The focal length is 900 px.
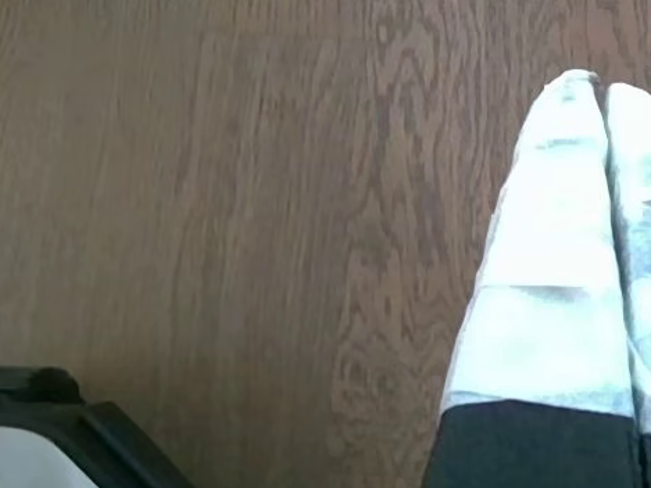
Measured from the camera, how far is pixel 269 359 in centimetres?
70.7

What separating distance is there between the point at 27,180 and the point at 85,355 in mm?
143

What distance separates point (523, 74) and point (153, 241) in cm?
31.4

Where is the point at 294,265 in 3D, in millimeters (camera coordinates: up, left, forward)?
(-15, 20, 707)

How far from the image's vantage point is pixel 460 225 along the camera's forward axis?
0.685 meters

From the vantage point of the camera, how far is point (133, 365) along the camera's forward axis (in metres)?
0.727

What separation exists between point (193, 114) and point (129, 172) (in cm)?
6.6

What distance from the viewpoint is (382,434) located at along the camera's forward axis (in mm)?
688

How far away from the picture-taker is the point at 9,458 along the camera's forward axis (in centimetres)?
46.2

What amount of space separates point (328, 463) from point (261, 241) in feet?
0.569

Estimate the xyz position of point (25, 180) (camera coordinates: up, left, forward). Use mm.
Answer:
(52, 226, 752)

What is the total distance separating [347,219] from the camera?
702 millimetres

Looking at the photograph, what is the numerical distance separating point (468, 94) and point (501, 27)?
61mm

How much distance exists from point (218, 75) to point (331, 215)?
0.144 metres

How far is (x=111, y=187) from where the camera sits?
738mm

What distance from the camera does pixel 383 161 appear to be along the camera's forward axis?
27.51 inches

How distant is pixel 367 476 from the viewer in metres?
0.689

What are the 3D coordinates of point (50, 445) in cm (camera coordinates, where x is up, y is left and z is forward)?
(-9.2, 12.3, 46.1)
